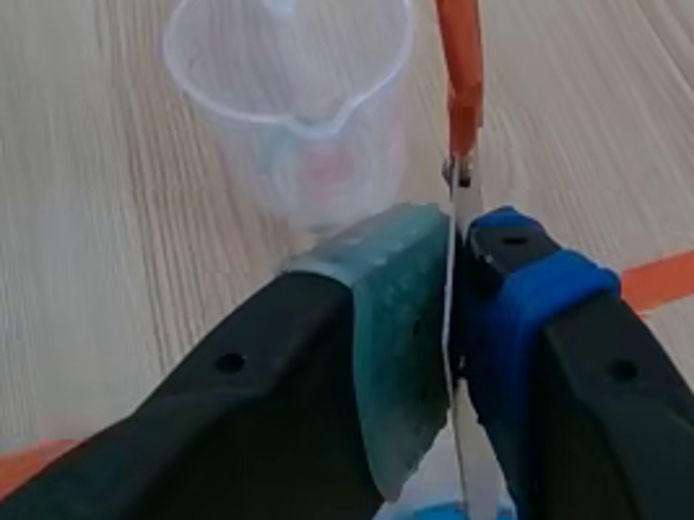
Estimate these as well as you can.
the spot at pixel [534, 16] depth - 49.6 cm
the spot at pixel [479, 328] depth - 11.2 cm
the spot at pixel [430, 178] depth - 45.4 cm
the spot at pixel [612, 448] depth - 7.7 cm
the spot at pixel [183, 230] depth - 46.0 cm
